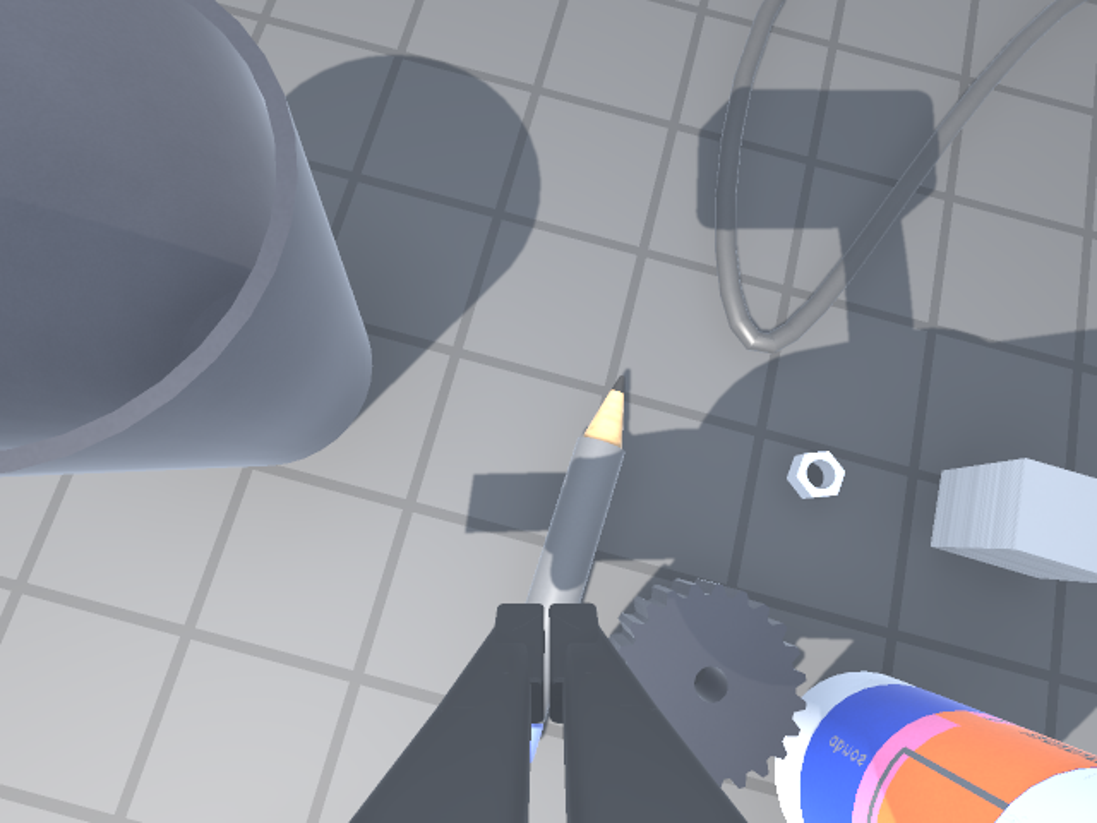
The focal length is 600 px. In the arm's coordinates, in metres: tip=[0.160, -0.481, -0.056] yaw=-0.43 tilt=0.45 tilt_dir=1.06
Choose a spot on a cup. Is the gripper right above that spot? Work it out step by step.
Cup: pixel (161, 249)
Going straight down, the gripper lands at: (540, 601)
Offset right in the image ≈ -0.098 m
Offset up in the image ≈ 0.088 m
Image right, in the arm's axes = (cos(yaw), sin(yaw)) = (cos(-0.43), sin(-0.43)) = (0.909, -0.417)
Image up, in the arm's axes = (-sin(yaw), cos(yaw)) = (0.417, 0.909)
Move = offset right * image right + offset up * image up = -0.098 * (0.909, -0.417) + 0.088 * (0.417, 0.909) = (-0.052, 0.121) m
Target = tip + move = (0.160, -0.481) + (-0.052, 0.121) = (0.108, -0.360) m
Distance to move = sqrt((-0.052)^2 + 0.121^2) = 0.132 m
Lined up (within 0.02 m)? 0.132 >= 0.02, so no
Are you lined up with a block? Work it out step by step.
Block: pixel (1020, 518)
Going straight down, the gripper lands at: (540, 601)
Offset right in the image ≈ 0.119 m
Offset up in the image ≈ 0.021 m
Image right, in the arm's axes = (cos(yaw), sin(yaw)) = (cos(-0.43), sin(-0.43)) = (0.909, -0.417)
Image up, in the arm's axes = (-sin(yaw), cos(yaw)) = (0.417, 0.909)
Move = offset right * image right + offset up * image up = 0.119 * (0.909, -0.417) + 0.021 * (0.417, 0.909) = (0.117, -0.031) m
Target = tip + move = (0.160, -0.481) + (0.117, -0.031) = (0.277, -0.512) m
Distance to move = sqrt(0.117^2 + (-0.031)^2) = 0.121 m
Lined up (within 0.02 m)? 0.121 >= 0.02, so no
